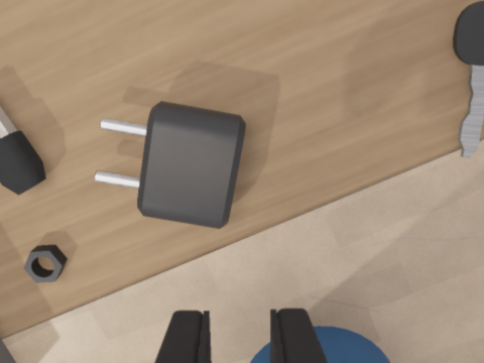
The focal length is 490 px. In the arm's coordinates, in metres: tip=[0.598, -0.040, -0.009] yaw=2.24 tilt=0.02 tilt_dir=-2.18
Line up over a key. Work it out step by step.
Key: at (481, 54)
Going straight down, the gripper lands at: (239, 245)
Gap right in the picture ≈ 0.084 m
Gap up in the picture ≈ 0.071 m
Picture right, in the arm's axes = (cos(yaw), sin(yaw)) = (cos(2.24), sin(2.24)) = (-0.620, 0.784)
Picture up, in the arm's axes = (-sin(yaw), cos(yaw)) = (-0.784, -0.620)
Move = gap right × picture right + gap up × picture up = 0.084 × (-0.620, 0.784) + 0.071 × (-0.784, -0.620) = (-0.108, 0.022) m
Target = tip + move = (0.598, -0.040) + (-0.108, 0.022) = (0.490, -0.018) m
Length of the move = √((-0.108)² + 0.022²) = 0.110 m
Lined up already (within 0.02 m)? 0.110 ≥ 0.02, so no
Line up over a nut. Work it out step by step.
Nut: at (38, 269)
Going straight down, the gripper lands at: (239, 245)
Gap right in the picture ≈ -0.078 m
Gap up in the picture ≈ -0.008 m
Picture right, in the arm's axes = (cos(yaw), sin(yaw)) = (cos(2.24), sin(2.24)) = (-0.620, 0.784)
Picture up, in the arm's axes = (-sin(yaw), cos(yaw)) = (-0.784, -0.620)
Move = gap right × picture right + gap up × picture up = -0.078 × (-0.620, 0.784) + (-0.008) × (-0.784, -0.620) = (0.055, -0.056) m
Target = tip + move = (0.598, -0.040) + (0.055, -0.056) = (0.653, -0.096) m
Length of the move = √(0.055² + (-0.056)²) = 0.078 m
Lined up already (within 0.02 m)? 0.078 ≥ 0.02, so no
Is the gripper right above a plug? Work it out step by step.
Plug: at (184, 163)
Going straight down, the gripper lands at: (239, 245)
Gap right in the picture ≈ -0.018 m
Gap up in the picture ≈ 0.037 m
Picture right, in the arm's axes = (cos(yaw), sin(yaw)) = (cos(2.24), sin(2.24)) = (-0.620, 0.784)
Picture up, in the arm's axes = (-sin(yaw), cos(yaw)) = (-0.784, -0.620)
Move = gap right × picture right + gap up × picture up = -0.018 × (-0.620, 0.784) + 0.037 × (-0.784, -0.620) = (-0.018, -0.037) m
Target = tip + move = (0.598, -0.040) + (-0.018, -0.037) = (0.580, -0.077) m
Length of the move = √((-0.018)² + (-0.037)²) = 0.041 m
Lined up (within 0.02 m)? 0.041 ≥ 0.02, so no
